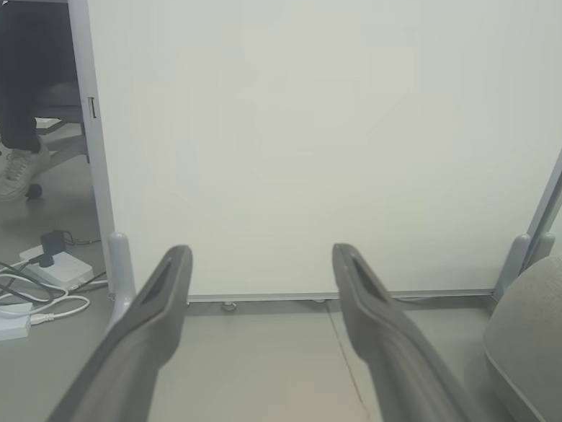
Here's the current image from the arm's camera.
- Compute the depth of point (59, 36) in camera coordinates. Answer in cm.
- 120.9 centimeters
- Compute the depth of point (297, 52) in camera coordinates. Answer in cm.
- 62.6 centimeters
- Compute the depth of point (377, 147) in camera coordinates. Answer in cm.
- 72.4 centimeters
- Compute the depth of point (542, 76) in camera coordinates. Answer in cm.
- 71.7 centimeters
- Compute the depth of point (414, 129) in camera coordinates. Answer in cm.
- 72.1 centimeters
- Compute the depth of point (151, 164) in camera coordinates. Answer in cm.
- 66.6 centimeters
